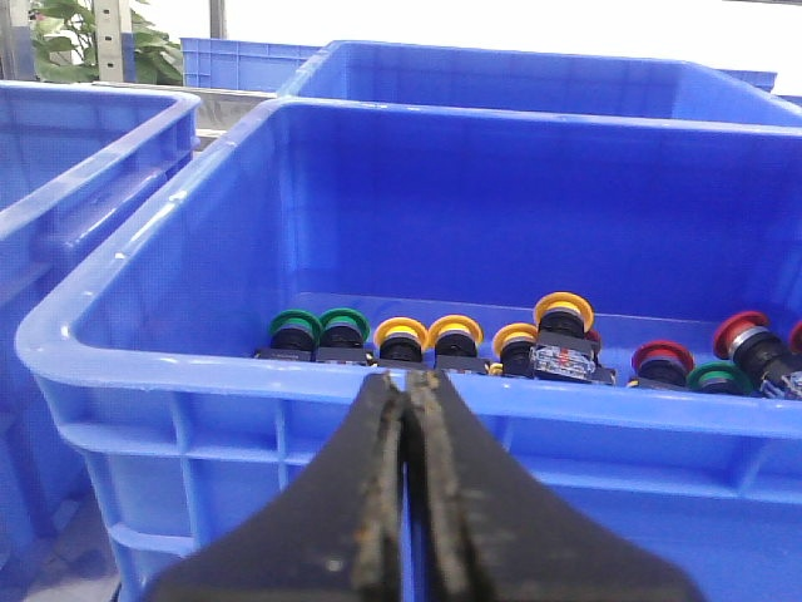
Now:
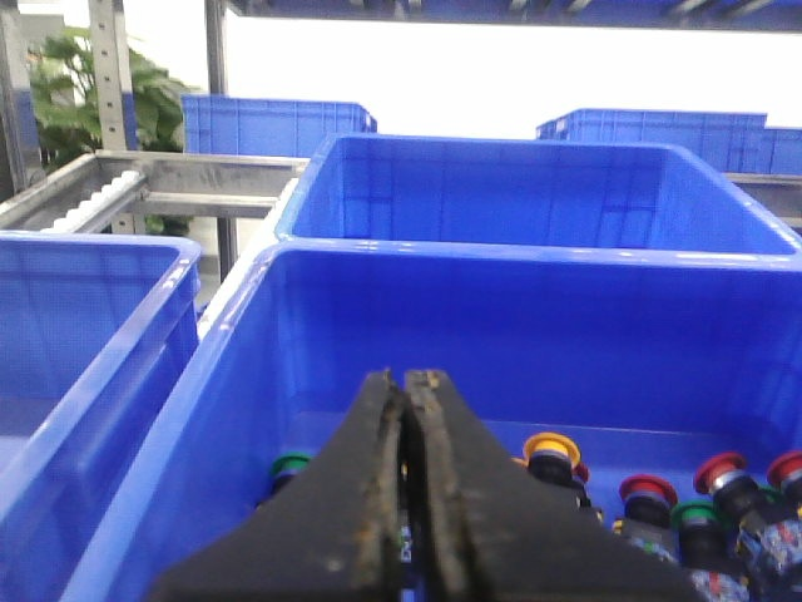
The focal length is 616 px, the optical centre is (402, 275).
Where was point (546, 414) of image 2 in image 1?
hidden
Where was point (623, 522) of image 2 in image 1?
[638, 381]
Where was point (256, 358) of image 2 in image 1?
[257, 201]
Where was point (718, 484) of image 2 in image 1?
[738, 342]
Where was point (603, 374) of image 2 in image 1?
[616, 254]
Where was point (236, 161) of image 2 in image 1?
[236, 93]
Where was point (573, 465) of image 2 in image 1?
[585, 328]
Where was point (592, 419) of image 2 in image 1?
[602, 306]
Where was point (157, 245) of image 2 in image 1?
[153, 95]
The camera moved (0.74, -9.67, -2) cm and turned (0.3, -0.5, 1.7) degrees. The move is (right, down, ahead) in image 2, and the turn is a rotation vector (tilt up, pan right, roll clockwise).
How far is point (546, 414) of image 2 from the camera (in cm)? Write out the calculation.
In image 1: hidden, so can't triangulate
Estimated depth: about 51.5 cm
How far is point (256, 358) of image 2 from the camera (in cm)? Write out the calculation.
In image 1: (257, 201)
Lens distortion: small
Corrected for the turn = (257, 201) rotated by (-0.3, 0.5, -1.7) degrees = (261, 209)
Parallax in y = 209 - 358 = -149 px
Pixels from centre = 209 - 275 = -66 px
Depth = (focal length * move down - pixels from centre * move ahead) / parallax = (616 * (-9.67) - (-66) * (-2)) / (-149) = (-5956.72 - 132) / (-149) = -6088.72 / (-149) = 40.9 cm
